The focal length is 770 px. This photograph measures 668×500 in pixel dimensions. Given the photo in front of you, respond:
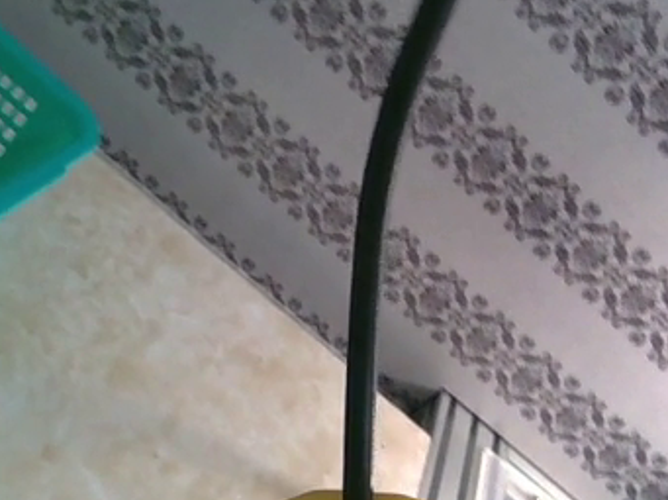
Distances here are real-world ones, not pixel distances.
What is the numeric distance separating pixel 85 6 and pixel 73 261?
24.6cm

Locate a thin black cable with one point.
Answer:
(373,228)

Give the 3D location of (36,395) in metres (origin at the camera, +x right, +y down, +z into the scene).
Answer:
(-0.184, 0.090, 0.479)

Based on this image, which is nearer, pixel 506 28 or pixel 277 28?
pixel 506 28

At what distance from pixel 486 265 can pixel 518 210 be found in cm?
6.1

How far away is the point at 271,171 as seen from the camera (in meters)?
0.699

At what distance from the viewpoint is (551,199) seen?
640 mm

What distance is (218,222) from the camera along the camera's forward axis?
29.14 inches

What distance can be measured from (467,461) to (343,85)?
35.9 centimetres

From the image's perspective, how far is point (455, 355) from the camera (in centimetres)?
73.7

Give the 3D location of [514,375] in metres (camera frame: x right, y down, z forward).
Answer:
(0.171, 0.119, 0.729)

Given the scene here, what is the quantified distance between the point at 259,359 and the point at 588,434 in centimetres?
33.9

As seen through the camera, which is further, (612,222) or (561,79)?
(612,222)

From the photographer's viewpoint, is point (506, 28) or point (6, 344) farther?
point (506, 28)

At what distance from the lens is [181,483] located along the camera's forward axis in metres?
0.506

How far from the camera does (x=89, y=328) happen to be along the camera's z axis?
538 millimetres

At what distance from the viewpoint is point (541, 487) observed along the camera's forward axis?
759mm

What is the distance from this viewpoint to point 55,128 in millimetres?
505
